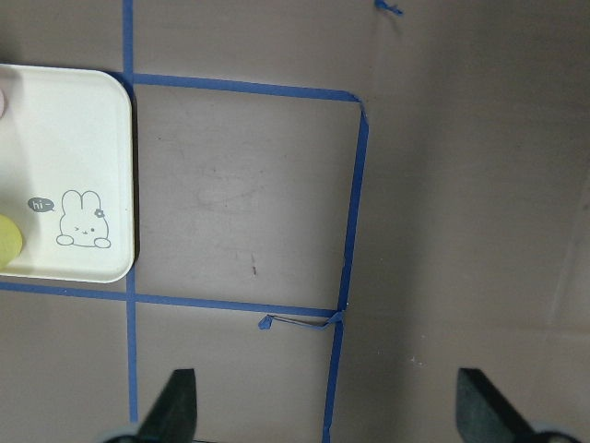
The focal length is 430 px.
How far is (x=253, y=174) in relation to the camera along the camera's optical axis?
17.68 inches

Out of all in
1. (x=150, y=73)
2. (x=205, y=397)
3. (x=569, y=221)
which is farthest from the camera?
(x=205, y=397)

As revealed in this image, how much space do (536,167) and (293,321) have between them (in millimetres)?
308

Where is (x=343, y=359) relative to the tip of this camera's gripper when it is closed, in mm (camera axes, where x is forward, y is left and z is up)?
(342, -42, -102)

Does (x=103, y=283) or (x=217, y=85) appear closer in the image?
(x=217, y=85)

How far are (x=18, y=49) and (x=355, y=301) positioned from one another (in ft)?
1.422

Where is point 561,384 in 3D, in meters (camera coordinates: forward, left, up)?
(0.506, -0.315, -0.191)

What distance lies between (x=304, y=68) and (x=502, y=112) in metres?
0.203

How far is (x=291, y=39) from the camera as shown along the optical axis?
0.415m

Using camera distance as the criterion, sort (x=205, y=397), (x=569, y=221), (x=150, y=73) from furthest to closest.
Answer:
1. (x=205, y=397)
2. (x=569, y=221)
3. (x=150, y=73)

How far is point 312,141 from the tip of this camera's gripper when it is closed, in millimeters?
313

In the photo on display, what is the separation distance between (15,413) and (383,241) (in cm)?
50.0

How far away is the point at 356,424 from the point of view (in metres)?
0.524

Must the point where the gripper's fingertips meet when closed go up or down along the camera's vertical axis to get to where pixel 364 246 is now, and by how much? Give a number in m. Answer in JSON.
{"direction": "up", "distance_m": 0.032}

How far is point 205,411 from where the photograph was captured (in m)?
0.524

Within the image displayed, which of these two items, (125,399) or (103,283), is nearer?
(103,283)

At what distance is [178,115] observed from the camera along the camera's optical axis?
0.435 m

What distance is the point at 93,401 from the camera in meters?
0.523

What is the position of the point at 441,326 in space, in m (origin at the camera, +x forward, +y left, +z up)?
(0.489, -0.165, -0.118)

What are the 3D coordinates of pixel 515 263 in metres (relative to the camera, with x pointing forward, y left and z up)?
(0.469, -0.240, -0.044)

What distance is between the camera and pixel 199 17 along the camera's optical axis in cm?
41.2

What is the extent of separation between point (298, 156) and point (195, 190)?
0.115 m

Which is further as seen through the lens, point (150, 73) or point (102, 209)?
point (102, 209)

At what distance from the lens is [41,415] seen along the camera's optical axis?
1.739 ft

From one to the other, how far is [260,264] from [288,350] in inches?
4.34

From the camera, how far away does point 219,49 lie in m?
0.418

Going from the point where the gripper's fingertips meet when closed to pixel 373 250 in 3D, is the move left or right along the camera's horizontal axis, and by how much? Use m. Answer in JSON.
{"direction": "right", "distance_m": 0.071}
